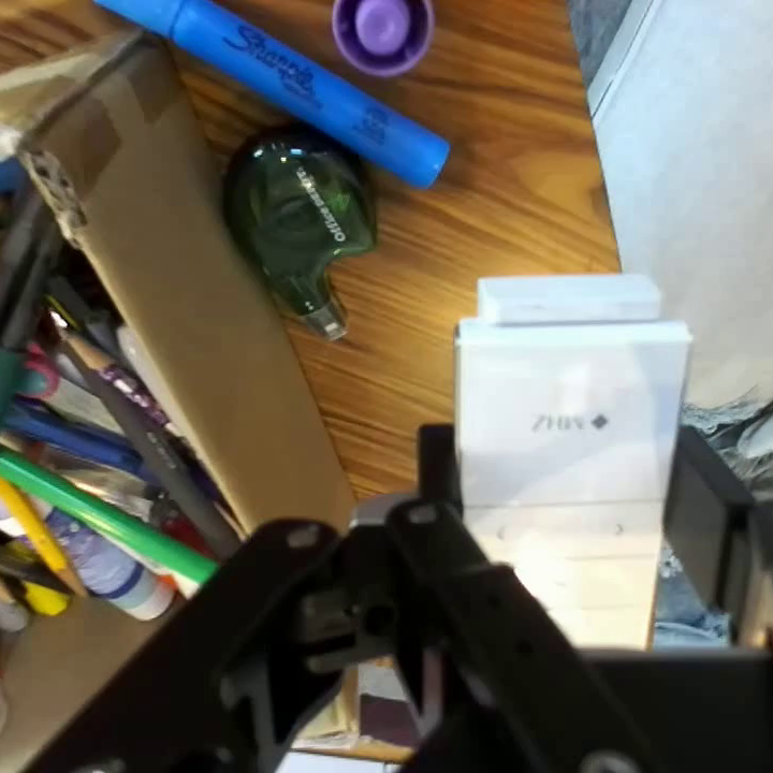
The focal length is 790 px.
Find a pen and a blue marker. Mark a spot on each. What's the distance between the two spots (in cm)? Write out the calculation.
Pen: at (30, 221), depth ~ 21.6 cm
Blue marker: at (198, 33), depth ~ 23.1 cm
Gap in the image plane ~ 7.2 cm
Depth gap = 23.1 - 21.6 = 1.5 cm
Distance = sqrt(gap in the image plane**2 + depth gap**2) = sqrt(7.2**2 + 1.5**2) = 7.4 cm
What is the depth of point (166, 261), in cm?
21.0
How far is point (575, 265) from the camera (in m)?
0.299
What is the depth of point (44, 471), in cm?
26.3
